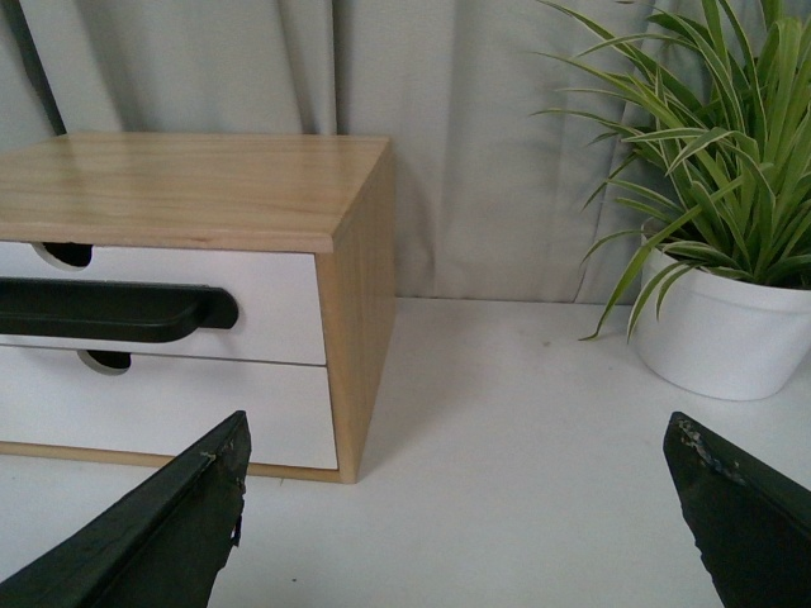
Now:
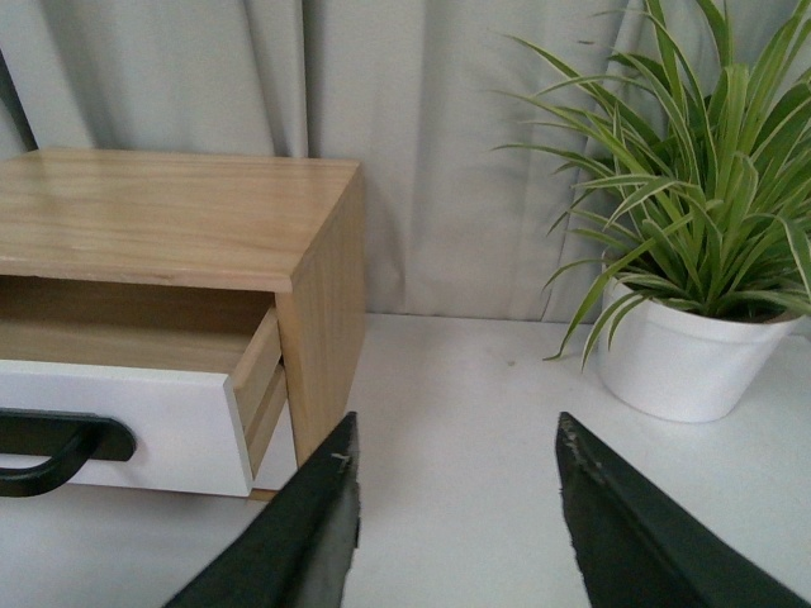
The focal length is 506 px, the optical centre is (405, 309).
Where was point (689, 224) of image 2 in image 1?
[737, 190]
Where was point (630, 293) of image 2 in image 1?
[674, 263]
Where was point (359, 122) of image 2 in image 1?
[388, 97]
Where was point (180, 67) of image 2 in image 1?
[208, 45]
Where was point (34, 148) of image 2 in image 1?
[63, 132]
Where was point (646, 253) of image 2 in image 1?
[689, 223]
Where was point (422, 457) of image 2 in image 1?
[460, 437]
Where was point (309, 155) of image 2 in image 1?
[338, 132]
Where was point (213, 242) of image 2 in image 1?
[249, 207]
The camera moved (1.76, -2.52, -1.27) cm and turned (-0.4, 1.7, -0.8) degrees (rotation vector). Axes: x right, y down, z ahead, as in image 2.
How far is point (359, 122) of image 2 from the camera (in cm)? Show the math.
In image 1: (388, 97)
Lens distortion: small
Without the rotation = (388, 97) rotated by (0.4, -1.7, 0.8) degrees = (376, 92)
Disparity in y = 92 − 122 = -30 px
Pixels from centre = 92 − 309 = -217 px
Depth = (focal length × move down − pixels from centre × move ahead) / disparity = (506 × (-2.52) − (-217) × (-1.27)) / (-30) = (-1275.12 − 275.59) / (-30) = -1550.71 / (-30) = 51.7 cm
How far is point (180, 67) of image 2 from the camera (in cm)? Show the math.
In image 1: (208, 45)
Lens distortion: small
Without the rotation = (208, 45) rotated by (0.4, -1.7, 0.8) degrees = (194, 34)
Disparity in y = 34 − 67 = -33 px
Pixels from centre = 34 − 309 = -275 px
Depth = (focal length × move down − pixels from centre × move ahead) / disparity = (506 × (-2.52) − (-275) × (-1.27)) / (-33) = (-1275.12 − 349.25) / (-33) = -1624.37 / (-33) = 49.2 cm
